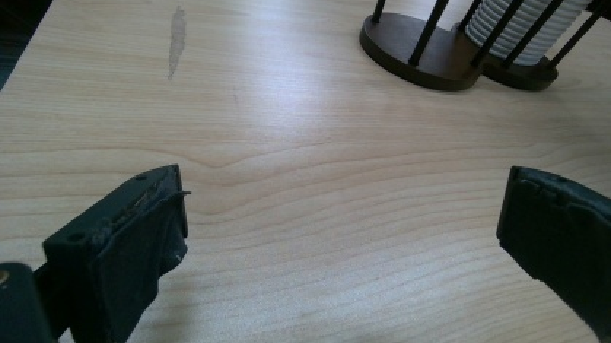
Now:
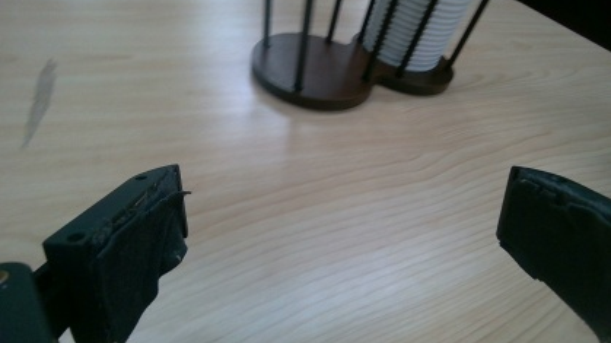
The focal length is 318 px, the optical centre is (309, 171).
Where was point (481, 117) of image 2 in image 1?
[587, 119]
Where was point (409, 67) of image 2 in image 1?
[516, 61]
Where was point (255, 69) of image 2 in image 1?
[366, 41]
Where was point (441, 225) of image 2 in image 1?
hidden
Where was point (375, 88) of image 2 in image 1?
[480, 76]
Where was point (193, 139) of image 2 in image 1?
[318, 95]
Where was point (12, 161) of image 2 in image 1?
[161, 88]
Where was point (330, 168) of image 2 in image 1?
[449, 141]
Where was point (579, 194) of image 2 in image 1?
on the gripper
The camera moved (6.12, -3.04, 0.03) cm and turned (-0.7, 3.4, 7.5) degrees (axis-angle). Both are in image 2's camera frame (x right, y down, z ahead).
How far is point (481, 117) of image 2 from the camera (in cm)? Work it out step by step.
Same point in image 1: (587, 119)
Lens distortion: small
Without the rotation = (587, 119) rotated by (0.7, -3.4, -7.5) degrees = (547, 84)
Parallax in x = 547 - 481 = 66 px
Pixels from centre = 547 - 309 = 238 px
Depth = (focal length * move right - pixels from centre * move ahead) / parallax = (318 * 6.12 - 238 * 0.03) / 66 = (1946.16 - 7.14) / 66 = 1939.02 / 66 = 29.4 cm
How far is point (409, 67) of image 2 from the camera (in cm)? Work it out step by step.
Same point in image 1: (516, 61)
Lens distortion: small
Without the rotation = (516, 61) rotated by (0.7, -3.4, -7.5) degrees = (475, 36)
Parallax in x = 475 - 409 = 66 px
Pixels from centre = 475 - 309 = 166 px
Depth = (focal length * move right - pixels from centre * move ahead) / parallax = (318 * 6.12 - 166 * 0.03) / 66 = (1946.16 - 4.98) / 66 = 1941.18 / 66 = 29.4 cm
